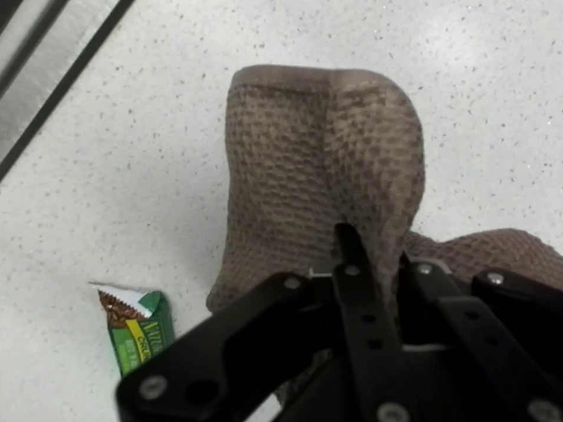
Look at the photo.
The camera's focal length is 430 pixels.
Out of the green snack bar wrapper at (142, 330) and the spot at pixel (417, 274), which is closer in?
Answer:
The spot at pixel (417, 274).
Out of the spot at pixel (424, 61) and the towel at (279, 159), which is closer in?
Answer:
The towel at (279, 159).
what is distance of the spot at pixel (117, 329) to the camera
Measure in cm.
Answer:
31.4cm.
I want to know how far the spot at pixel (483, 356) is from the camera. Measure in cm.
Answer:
8.2cm.
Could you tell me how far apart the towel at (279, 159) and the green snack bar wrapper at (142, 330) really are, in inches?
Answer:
8.2in.
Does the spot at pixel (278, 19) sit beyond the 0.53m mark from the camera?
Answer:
No.
